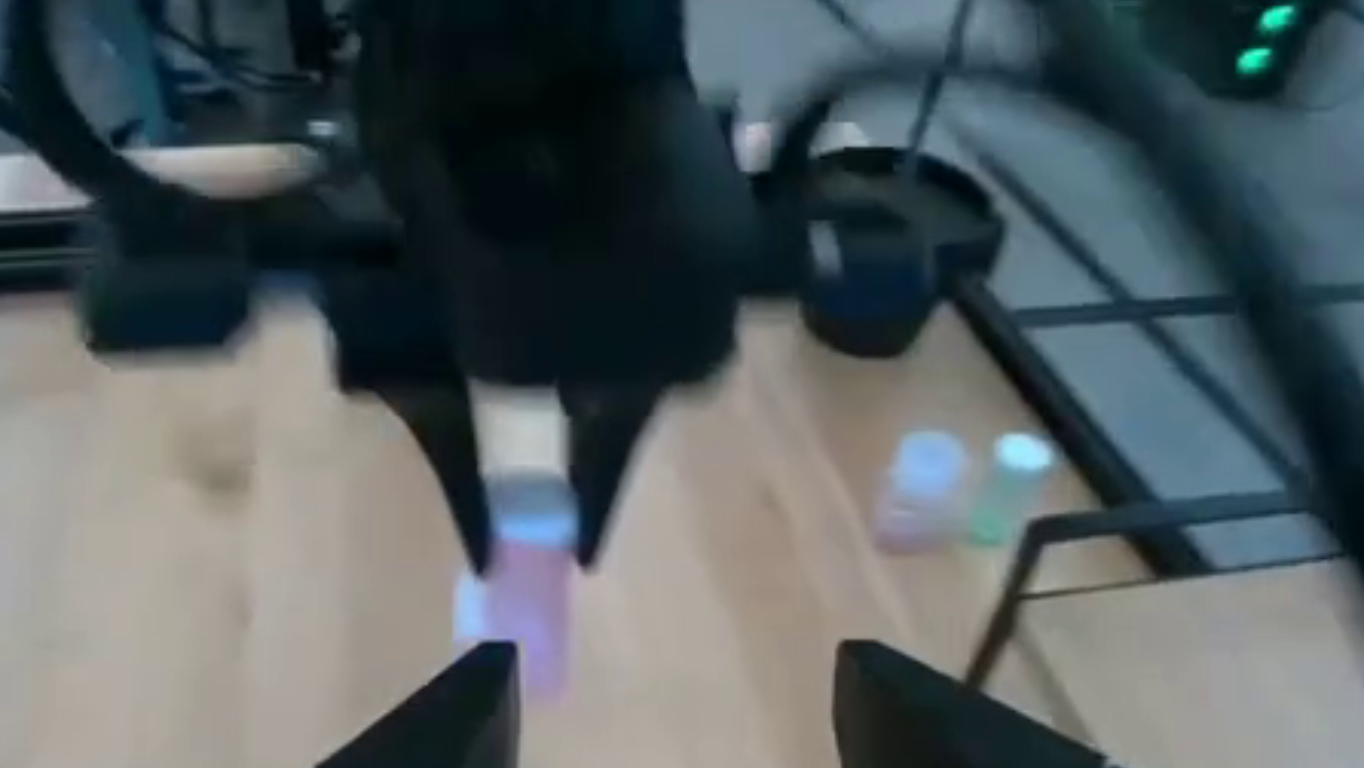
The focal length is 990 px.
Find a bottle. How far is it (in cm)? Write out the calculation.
Pixel: (915, 521)
Opposite edges: (884, 488), (957, 496)
Size in pixels = √((957 − 884)² + (496 − 488)²) = 73 px
True size ≈ 3.7 cm
Depth = focal length × true size ÷ size in pixels = 990 × 3.7 ÷ 73 = 50.2 cm
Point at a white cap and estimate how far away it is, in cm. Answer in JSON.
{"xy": [1023, 454], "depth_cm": 50.9}
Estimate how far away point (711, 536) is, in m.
0.541
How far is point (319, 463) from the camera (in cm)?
56.2
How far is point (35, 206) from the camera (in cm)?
71.0
